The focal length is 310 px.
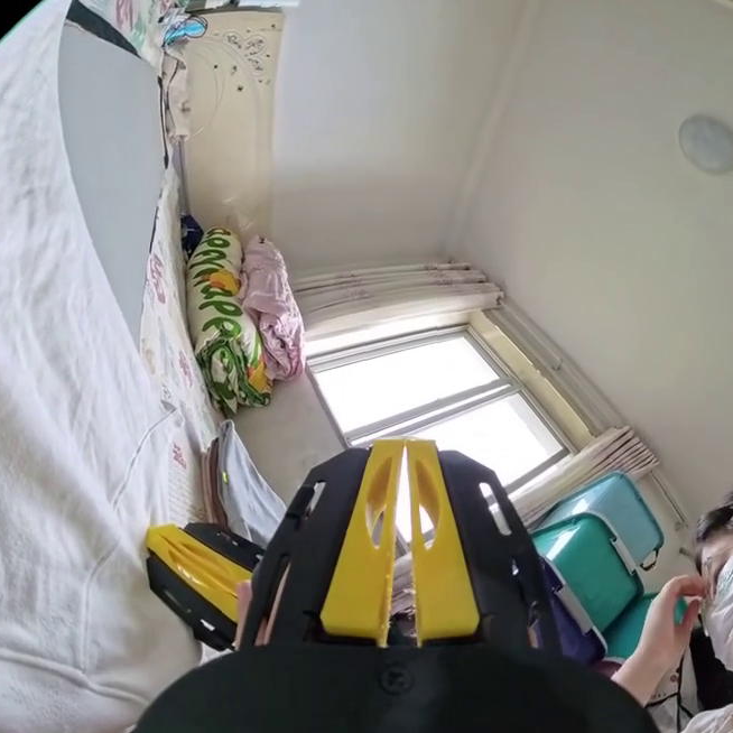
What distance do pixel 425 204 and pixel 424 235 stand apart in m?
0.415

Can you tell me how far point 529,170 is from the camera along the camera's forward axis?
274.3 cm

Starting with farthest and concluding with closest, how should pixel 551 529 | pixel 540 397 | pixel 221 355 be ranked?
pixel 540 397 > pixel 221 355 > pixel 551 529

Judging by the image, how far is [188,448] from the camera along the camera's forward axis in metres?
0.722

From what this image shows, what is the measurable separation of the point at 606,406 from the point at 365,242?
9.914ft

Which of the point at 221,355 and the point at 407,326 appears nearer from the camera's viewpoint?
the point at 221,355

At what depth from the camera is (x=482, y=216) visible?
11.411 ft

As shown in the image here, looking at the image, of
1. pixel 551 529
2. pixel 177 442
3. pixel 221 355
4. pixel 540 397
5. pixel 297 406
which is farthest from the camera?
pixel 540 397

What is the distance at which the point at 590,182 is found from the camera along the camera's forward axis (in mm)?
2204

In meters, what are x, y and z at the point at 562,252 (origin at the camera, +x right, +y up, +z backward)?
(1.861, 1.216, -2.674)

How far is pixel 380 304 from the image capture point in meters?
2.882

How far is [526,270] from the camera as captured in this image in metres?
3.121

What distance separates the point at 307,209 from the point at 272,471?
2.375m

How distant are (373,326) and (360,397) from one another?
25.93 inches

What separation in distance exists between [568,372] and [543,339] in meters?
0.474

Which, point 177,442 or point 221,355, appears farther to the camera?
point 221,355

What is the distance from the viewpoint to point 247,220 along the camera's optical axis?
2581mm

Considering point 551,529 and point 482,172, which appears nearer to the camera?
point 551,529

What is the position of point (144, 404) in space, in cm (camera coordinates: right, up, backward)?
(-30.4, -3.6, -37.4)

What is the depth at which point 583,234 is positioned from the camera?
2.421 m

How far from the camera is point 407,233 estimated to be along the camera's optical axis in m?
3.586

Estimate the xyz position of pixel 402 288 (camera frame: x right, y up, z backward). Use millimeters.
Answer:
(346, 781, -3113)

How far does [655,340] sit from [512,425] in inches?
60.27
